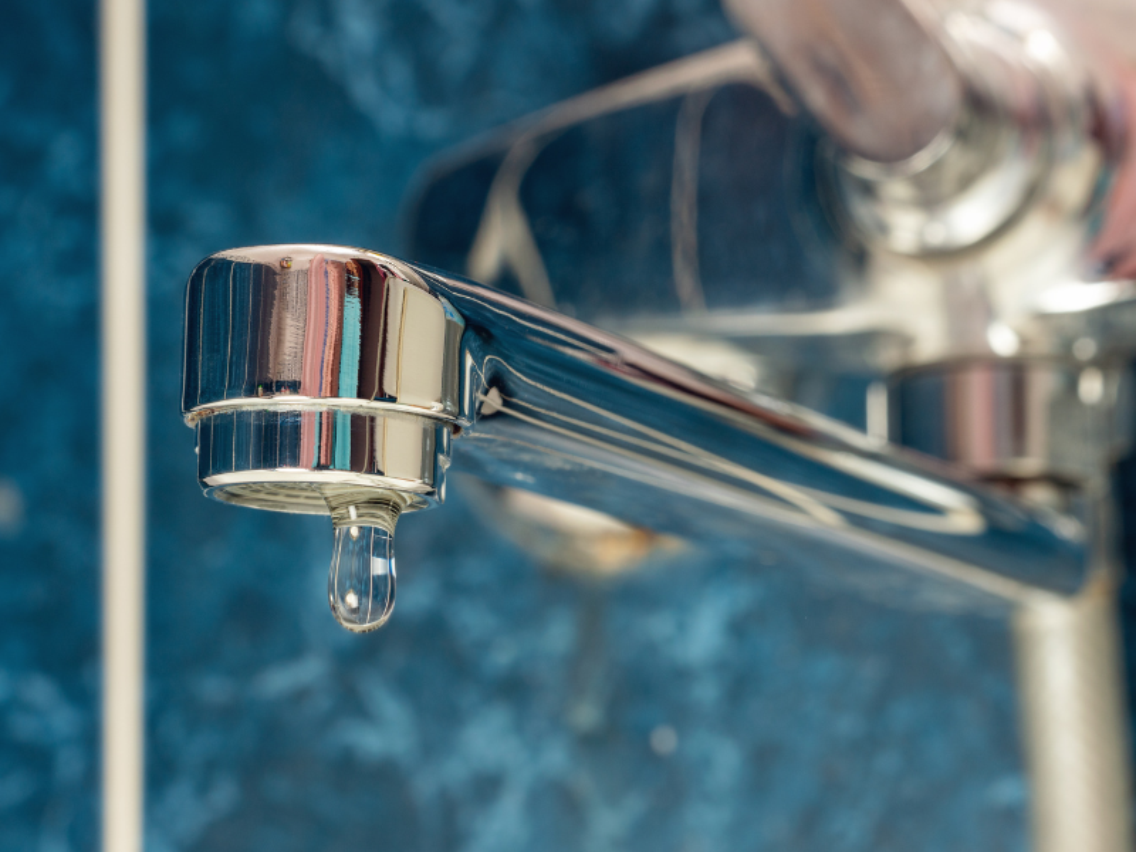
### Camera-to-hanging water drop at (362, 564) range?
(A) 814 mm (B) 82 mm (C) 379 mm (D) 177 mm
D

### Report the depth difference of the spot at pixel (876, 46) with respect to the spot at pixel (338, 429).
(A) 127 mm (B) 16 mm (C) 32 mm (D) 64 mm
D

### For this photo, is the spot at pixel (949, 517) or the chrome pipe at (560, 423) closer to the camera?
(A) the chrome pipe at (560, 423) (B) the spot at pixel (949, 517)
A

### Find the depth of the spot at pixel (847, 543).
(A) 379 mm (B) 629 mm (C) 229 mm
C

### Find the distance between the spot at pixel (338, 429) and the hanging water drop at (362, 564).
(A) 34 mm (B) 17 mm
B

### How distant is the chrome pipe at (560, 423) from the spot at pixel (949, 517)?
(A) 152 mm (B) 35 mm (C) 73 mm (D) 314 mm
C

